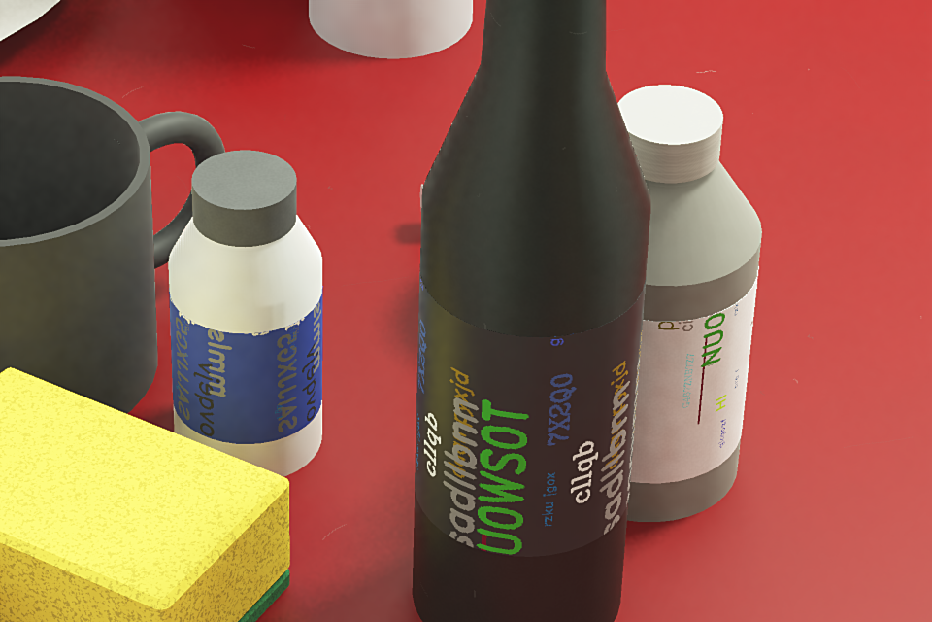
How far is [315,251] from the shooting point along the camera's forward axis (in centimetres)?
92.3

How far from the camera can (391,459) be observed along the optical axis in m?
0.958

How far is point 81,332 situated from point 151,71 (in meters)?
0.209

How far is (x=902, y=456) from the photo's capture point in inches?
38.02

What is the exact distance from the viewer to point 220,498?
87.9 centimetres

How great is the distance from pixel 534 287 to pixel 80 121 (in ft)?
0.741

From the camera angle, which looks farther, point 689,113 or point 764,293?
point 764,293

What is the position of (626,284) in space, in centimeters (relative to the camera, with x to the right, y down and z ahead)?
(4.2, -0.7, 82.2)

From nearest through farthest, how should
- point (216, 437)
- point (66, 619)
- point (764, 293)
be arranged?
point (66, 619), point (216, 437), point (764, 293)

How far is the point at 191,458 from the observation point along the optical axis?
89.2 cm

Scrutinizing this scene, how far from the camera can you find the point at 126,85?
44.04 inches

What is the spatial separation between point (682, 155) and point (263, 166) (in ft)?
0.406

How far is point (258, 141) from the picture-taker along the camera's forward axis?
3.584 ft

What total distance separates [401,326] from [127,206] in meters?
0.118

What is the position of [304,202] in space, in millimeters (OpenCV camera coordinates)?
(-54, -36, 1064)

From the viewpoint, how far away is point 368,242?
3.434 feet

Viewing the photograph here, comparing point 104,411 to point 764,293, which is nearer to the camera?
point 104,411

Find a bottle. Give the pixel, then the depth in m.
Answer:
[248, 316], 0.909 m
